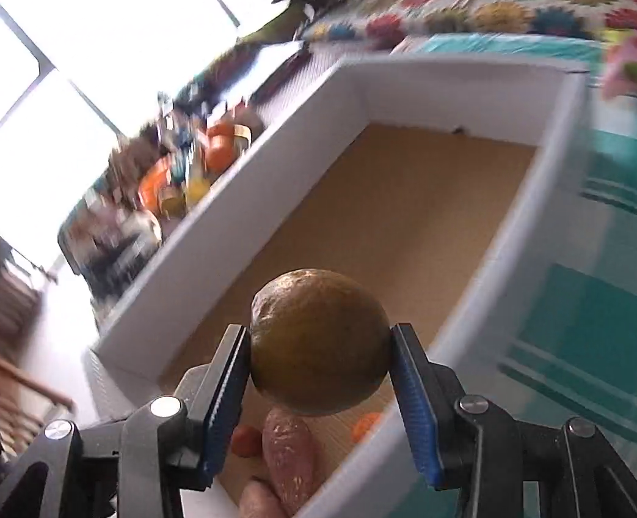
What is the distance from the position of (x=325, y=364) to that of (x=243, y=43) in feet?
4.588

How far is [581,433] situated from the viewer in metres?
0.060

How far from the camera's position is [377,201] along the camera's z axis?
0.397 meters

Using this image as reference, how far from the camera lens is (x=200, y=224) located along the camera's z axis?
15.25 inches

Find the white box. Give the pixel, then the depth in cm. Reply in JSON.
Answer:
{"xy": [518, 246], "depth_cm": 18.5}

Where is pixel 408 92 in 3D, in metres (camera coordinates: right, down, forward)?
(0.104, -0.190, 0.394)

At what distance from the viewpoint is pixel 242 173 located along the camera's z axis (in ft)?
1.312

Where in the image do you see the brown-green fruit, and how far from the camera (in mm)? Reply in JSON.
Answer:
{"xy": [318, 342], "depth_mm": 105}

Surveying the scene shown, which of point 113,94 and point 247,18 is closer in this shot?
point 113,94

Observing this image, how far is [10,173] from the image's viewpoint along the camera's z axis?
6.859ft

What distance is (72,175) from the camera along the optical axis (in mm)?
2452

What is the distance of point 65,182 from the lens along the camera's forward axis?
2.426m

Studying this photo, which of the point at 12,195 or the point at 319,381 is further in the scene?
the point at 12,195

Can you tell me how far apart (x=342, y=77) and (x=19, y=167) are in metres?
2.888

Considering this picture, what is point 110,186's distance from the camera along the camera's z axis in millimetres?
1097

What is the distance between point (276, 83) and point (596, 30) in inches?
32.81

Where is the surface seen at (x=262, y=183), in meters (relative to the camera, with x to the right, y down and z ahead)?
(-0.063, -0.086, 0.420)

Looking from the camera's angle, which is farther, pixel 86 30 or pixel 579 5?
pixel 86 30

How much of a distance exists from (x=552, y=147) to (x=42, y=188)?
3.158 m
